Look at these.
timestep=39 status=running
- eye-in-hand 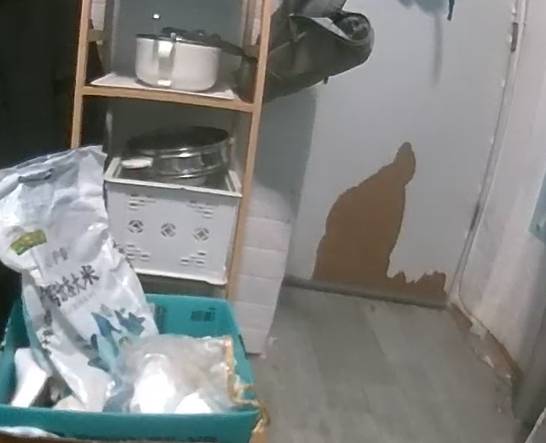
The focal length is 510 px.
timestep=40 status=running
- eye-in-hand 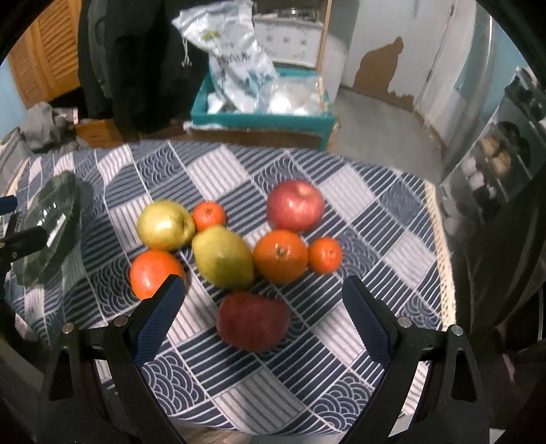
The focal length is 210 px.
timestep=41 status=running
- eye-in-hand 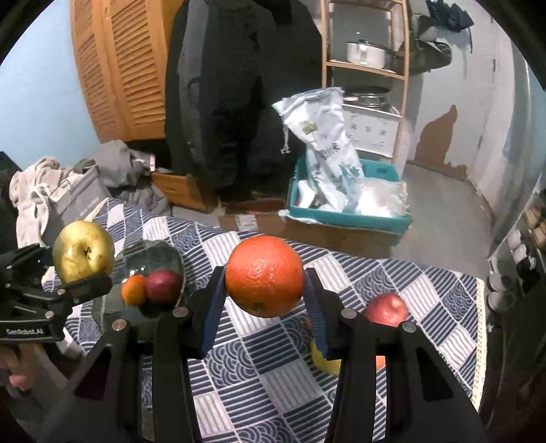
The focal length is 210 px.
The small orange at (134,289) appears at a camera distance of 32.9 cm.
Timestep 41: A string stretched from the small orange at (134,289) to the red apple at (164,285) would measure 7.4 cm.
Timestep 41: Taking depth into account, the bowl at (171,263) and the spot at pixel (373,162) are 69.3 cm apart.
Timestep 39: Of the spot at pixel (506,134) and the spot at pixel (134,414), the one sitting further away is the spot at pixel (506,134).
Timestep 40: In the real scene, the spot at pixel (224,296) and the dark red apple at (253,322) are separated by 8.0 cm, point to point.
